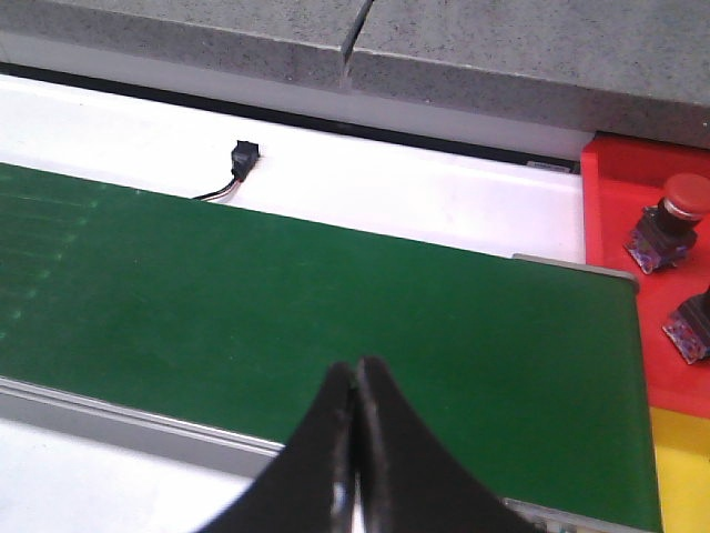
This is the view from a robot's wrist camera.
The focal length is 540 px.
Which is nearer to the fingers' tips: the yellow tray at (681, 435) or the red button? the yellow tray
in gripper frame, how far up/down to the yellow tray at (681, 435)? 15.3 cm down
